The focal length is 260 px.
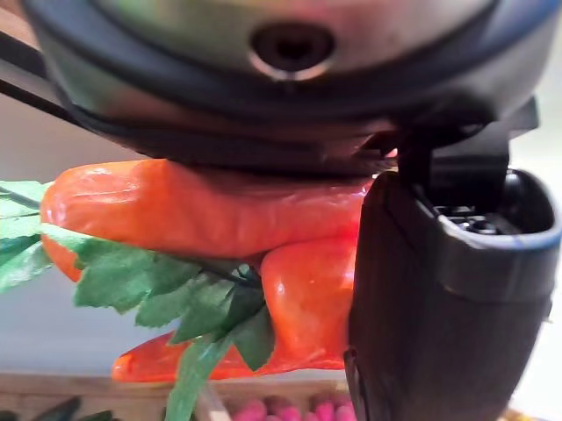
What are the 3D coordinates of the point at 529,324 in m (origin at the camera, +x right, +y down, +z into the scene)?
(0.042, 0.017, 0.046)

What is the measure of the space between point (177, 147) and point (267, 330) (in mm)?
66

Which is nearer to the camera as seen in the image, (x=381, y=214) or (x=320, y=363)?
(x=381, y=214)

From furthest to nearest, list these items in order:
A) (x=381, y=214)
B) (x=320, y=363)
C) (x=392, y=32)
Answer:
1. (x=320, y=363)
2. (x=381, y=214)
3. (x=392, y=32)

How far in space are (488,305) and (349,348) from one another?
0.151 ft

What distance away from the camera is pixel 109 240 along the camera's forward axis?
3.27 inches

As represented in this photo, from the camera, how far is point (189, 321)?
0.305 feet

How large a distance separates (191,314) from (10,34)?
0.648 feet

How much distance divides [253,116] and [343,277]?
0.183 ft

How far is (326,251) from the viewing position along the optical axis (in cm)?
8.5

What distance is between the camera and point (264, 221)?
0.084m

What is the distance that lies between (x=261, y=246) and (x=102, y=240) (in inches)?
1.97

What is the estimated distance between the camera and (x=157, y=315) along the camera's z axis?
92 millimetres

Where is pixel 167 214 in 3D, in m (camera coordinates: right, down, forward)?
(-0.038, -0.004, 0.081)

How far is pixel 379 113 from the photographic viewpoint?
4.6 centimetres

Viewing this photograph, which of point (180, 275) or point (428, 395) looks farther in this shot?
point (180, 275)

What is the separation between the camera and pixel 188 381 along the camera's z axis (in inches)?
3.79

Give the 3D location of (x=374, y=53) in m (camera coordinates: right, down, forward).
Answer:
(0.012, -0.025, 0.038)

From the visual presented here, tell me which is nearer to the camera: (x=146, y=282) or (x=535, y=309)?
(x=535, y=309)

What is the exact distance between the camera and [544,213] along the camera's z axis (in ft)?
0.154

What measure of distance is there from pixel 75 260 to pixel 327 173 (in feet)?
0.283

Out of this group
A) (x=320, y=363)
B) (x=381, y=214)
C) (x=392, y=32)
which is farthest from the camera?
(x=320, y=363)

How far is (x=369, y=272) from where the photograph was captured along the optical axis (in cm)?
6.8
